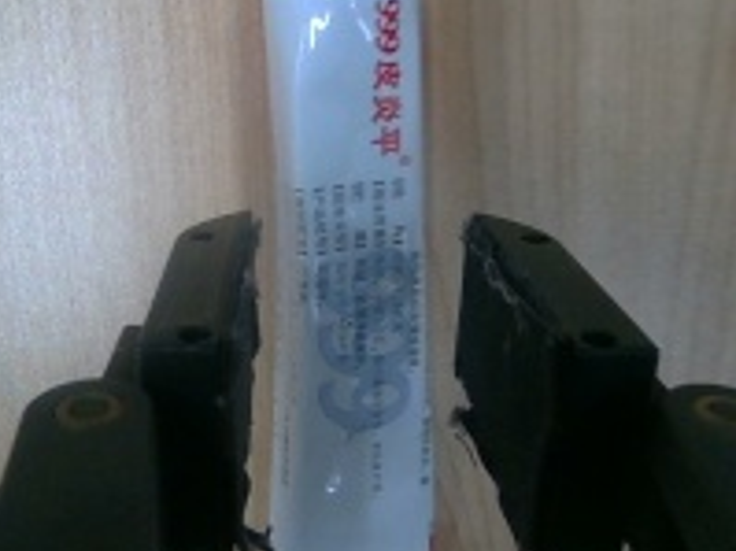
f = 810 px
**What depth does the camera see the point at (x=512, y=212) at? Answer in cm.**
13.8 cm

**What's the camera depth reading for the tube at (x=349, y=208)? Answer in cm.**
11.7 cm

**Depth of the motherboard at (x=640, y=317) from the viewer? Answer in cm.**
can't see any motherboard

